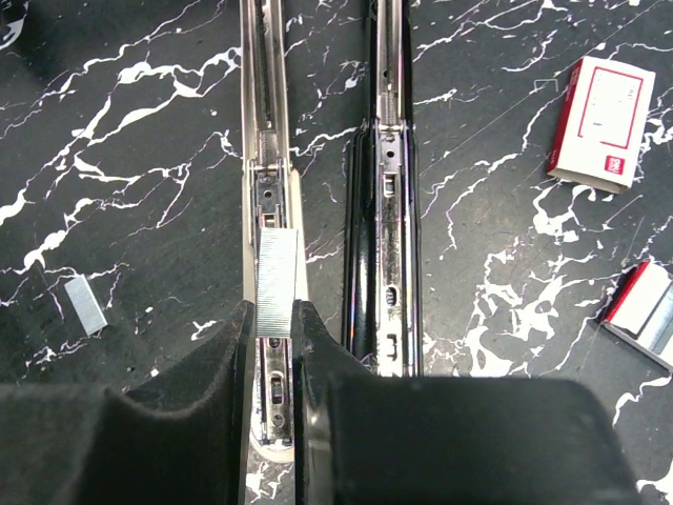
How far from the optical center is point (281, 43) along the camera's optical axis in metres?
0.249

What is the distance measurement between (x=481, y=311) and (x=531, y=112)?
11.8 cm

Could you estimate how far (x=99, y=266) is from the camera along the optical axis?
245 mm

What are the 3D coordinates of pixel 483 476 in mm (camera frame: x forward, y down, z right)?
(31, 15, 10)

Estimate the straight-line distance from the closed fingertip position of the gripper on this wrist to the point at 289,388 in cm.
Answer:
9.6

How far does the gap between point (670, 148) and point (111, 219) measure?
31.3cm

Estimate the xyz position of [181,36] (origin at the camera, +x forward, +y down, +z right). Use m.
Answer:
(0.272, -0.133, -0.095)

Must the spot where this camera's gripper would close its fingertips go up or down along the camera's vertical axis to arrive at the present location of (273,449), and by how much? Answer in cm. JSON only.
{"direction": "down", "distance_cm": 8.1}

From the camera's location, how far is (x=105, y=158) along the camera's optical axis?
257 mm

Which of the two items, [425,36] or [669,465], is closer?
[669,465]

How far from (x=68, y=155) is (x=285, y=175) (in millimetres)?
135

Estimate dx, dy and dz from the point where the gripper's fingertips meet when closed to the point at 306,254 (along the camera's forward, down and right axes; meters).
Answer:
(0.101, -0.018, 0.004)

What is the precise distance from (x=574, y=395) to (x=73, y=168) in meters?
0.286

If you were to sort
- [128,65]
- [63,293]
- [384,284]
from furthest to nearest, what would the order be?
[128,65] > [63,293] > [384,284]

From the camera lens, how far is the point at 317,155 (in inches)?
10.23

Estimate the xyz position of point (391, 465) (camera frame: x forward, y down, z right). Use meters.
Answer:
(0.031, 0.014, 0.004)

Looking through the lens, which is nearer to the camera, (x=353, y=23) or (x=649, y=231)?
(x=649, y=231)

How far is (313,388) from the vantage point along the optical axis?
0.076 meters

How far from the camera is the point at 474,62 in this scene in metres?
0.272

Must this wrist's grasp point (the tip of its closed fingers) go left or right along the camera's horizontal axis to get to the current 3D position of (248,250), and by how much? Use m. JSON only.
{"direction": "left", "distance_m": 0.024}

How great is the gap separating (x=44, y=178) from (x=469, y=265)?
0.247 metres

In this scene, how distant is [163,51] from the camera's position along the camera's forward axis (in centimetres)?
27.0

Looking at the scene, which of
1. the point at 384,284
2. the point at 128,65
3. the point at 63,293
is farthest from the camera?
the point at 128,65

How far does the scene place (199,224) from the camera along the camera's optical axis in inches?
9.87

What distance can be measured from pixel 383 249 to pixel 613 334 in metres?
0.130

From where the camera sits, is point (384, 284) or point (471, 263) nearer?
point (384, 284)

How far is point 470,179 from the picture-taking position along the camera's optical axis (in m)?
0.259
